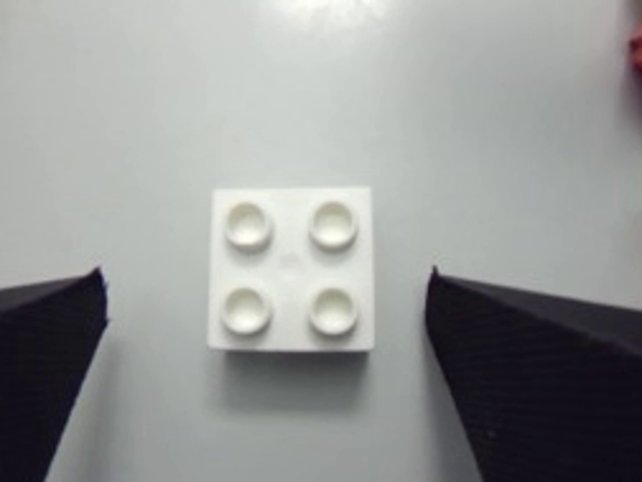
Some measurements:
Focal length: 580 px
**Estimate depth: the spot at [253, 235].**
110 millimeters

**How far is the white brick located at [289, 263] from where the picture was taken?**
109 millimeters

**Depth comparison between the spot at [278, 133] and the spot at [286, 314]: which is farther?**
the spot at [278, 133]

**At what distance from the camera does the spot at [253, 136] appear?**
134 millimeters

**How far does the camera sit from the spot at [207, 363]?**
125 millimeters

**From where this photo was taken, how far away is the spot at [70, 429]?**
122 millimeters

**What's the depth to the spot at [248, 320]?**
106 millimeters

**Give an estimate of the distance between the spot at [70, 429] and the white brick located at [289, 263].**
68 millimeters

